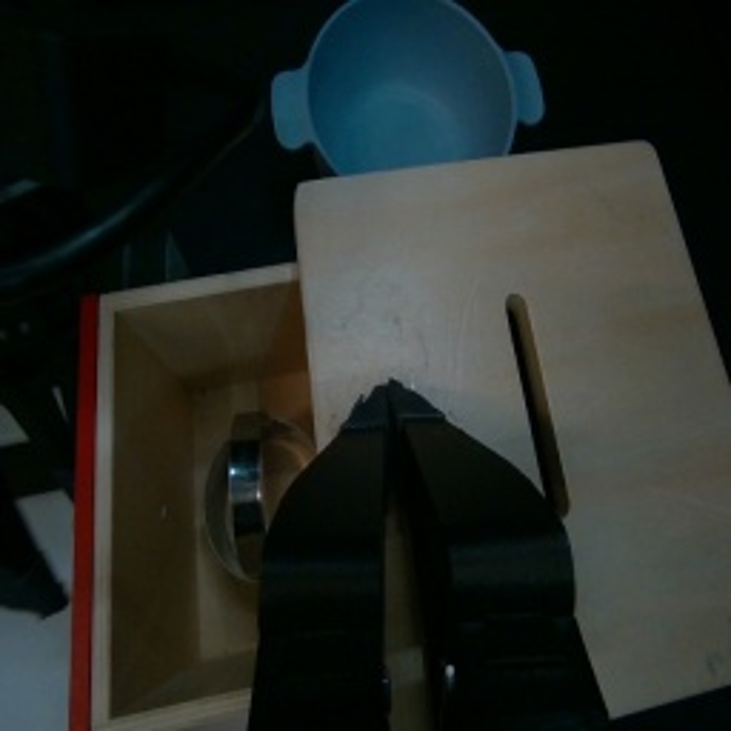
[request] How much more distant than the spot at (506, 532) is the spot at (409, 29) (inches)?
[reply] 9.0
[request] distance from camera to the spot at (341, 581) (inches)?
[reply] 2.8
[request] I'd like the distance from the camera to the spot at (332, 678). [inches]
[reply] 2.6
[request] Need depth of the spot at (543, 646) from the camera. [inches]
[reply] 2.7
[request] From this vantage point, how far off is the spot at (452, 461) (inches)?
[reply] 3.8
[request] Estimate the camera's range to the spot at (366, 452). [inches]
[reply] 4.0
[request] Can you measure the spot at (452, 461) to the spot at (506, 532) (inches)?
[reply] 0.9
